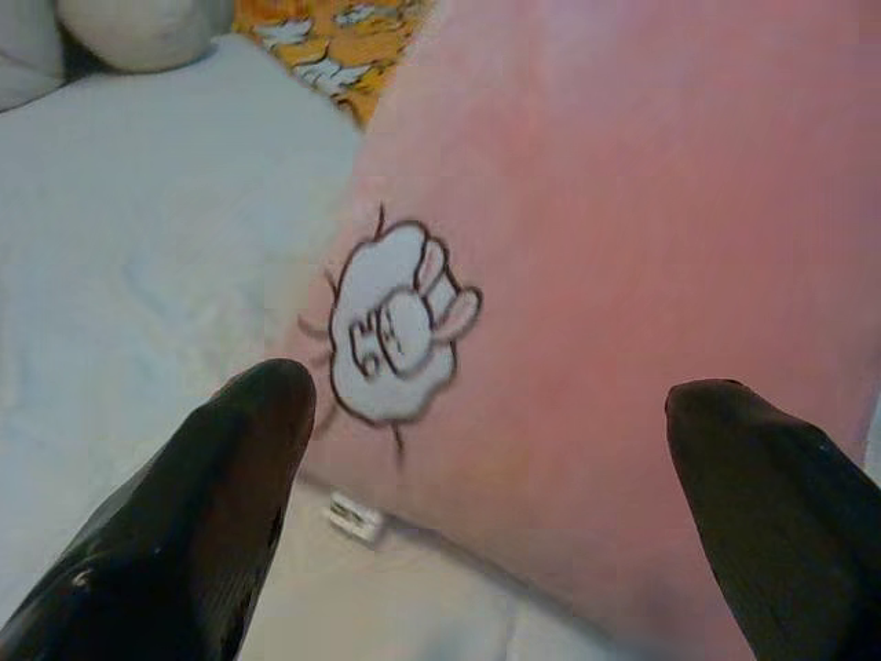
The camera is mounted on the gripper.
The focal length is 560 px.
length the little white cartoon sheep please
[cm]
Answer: 8.1cm
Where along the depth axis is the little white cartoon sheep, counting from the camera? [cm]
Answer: 22.3cm
